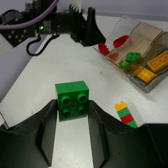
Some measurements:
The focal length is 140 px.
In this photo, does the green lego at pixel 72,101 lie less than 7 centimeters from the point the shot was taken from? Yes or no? No.
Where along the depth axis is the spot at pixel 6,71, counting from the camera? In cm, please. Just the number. 76.7
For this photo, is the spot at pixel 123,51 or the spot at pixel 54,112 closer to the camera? spot at pixel 54,112
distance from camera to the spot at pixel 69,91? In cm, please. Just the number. 13.1
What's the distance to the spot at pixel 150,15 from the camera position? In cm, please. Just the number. 53.7
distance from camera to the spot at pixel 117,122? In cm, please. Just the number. 8.5
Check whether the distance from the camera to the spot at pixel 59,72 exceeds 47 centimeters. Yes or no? Yes.
